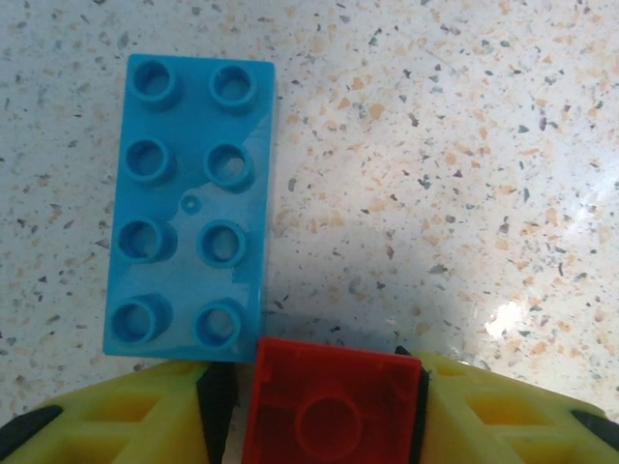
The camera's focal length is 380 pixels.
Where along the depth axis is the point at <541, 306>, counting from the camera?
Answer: 9.7 centimeters.
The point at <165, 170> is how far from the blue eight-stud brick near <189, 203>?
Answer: 0.8 centimeters.
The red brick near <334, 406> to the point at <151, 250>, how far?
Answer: 4.8 centimeters.
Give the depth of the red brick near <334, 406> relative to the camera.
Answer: 7.2 centimeters.
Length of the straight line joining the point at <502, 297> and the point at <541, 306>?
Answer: 1.1 centimeters.
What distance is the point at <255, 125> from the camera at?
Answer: 8.0 centimeters.
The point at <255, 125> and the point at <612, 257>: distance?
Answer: 9.8 centimeters.
